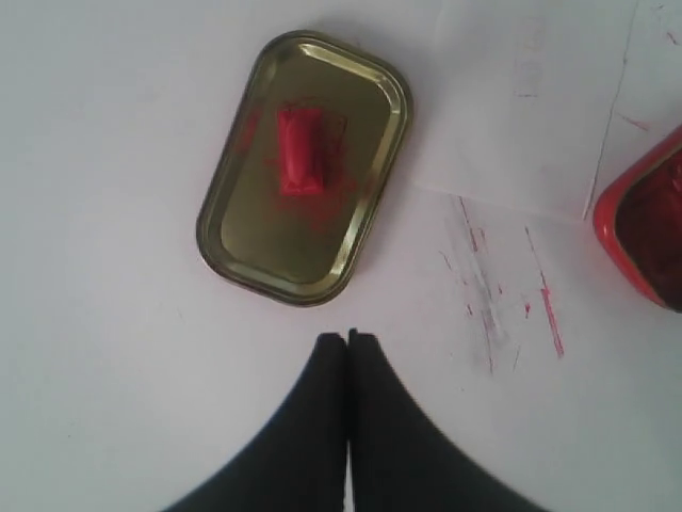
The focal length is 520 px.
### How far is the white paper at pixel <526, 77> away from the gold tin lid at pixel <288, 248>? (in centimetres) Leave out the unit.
15.7

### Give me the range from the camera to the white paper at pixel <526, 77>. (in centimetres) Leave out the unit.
28.4

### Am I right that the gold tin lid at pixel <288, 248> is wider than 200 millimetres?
no

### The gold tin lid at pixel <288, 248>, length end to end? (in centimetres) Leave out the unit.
13.6

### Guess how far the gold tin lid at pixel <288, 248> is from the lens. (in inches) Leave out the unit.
11.1

